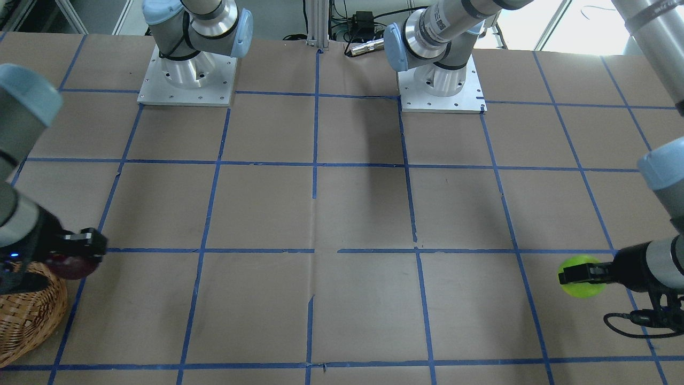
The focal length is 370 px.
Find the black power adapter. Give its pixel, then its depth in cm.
(364, 19), 224.9 cm
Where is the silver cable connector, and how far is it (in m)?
(371, 46), 1.176 m
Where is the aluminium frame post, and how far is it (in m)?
(317, 10), 1.092 m
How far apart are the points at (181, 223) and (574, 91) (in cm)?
119.7
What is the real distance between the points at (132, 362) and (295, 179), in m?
0.515
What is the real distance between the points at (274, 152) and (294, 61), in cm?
34.9
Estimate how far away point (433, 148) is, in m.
1.013
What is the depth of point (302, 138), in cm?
100.7
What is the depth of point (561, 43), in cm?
246.0
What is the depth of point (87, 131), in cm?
98.8
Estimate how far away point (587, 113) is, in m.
1.103
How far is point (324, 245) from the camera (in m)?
0.859
